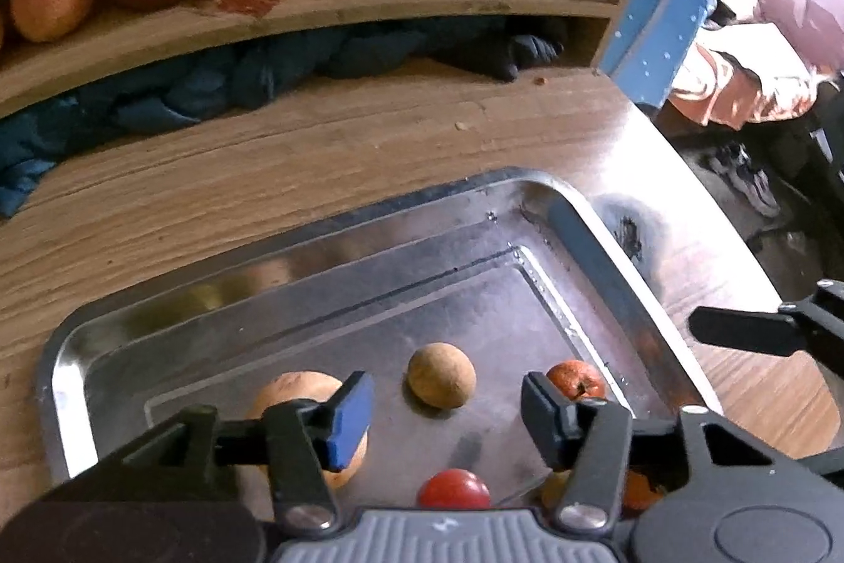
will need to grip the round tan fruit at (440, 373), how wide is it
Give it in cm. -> 3.0
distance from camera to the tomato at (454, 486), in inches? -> 6.4
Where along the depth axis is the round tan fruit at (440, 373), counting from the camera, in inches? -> 7.3
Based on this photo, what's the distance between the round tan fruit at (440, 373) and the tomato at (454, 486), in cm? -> 4.7
